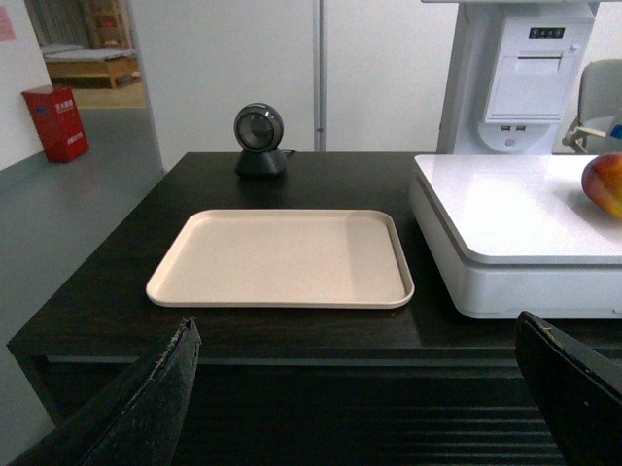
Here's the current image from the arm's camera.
Query: which way to nudge the arm for the mango at (606, 184), left or right
Result: right
Query: How far forward of the tool tip is the mango at (606, 184), along the tool axis? No need to be exact.
Result: 30 centimeters
